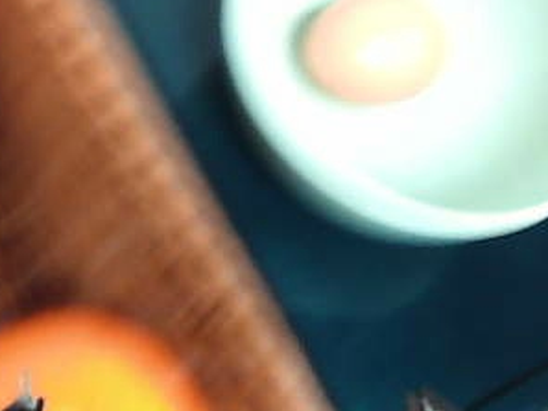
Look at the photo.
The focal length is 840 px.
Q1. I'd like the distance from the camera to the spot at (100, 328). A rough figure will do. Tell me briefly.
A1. I'd estimate 0.22 m.

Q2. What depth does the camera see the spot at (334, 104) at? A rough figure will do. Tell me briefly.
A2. Approximately 0.34 m.

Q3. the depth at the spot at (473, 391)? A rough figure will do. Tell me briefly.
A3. The spot at (473, 391) sits about 0.31 m away.

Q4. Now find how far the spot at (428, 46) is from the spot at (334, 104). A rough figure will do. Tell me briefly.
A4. Roughly 0.05 m.

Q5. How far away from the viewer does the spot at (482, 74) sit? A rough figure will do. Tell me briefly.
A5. It's roughly 0.34 m from the lens.

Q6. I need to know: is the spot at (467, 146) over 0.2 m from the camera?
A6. Yes

